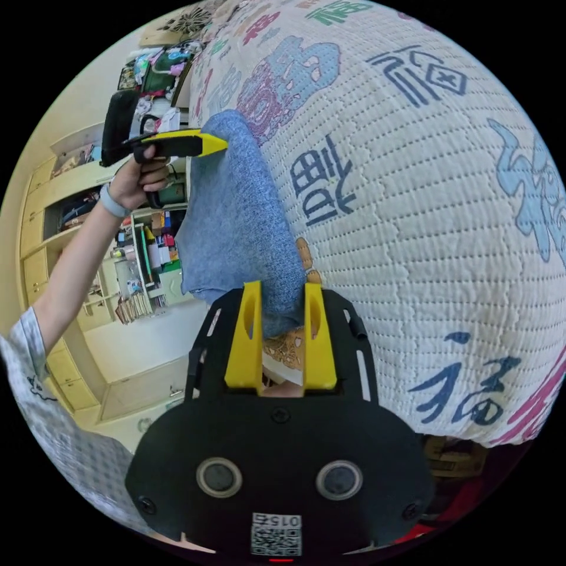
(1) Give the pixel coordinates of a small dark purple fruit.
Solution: I can't find the small dark purple fruit in this picture.
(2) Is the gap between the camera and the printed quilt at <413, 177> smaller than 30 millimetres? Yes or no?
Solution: No.
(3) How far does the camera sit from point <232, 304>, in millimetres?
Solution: Approximately 97 millimetres.
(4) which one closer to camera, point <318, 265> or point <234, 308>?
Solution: Point <234, 308>.
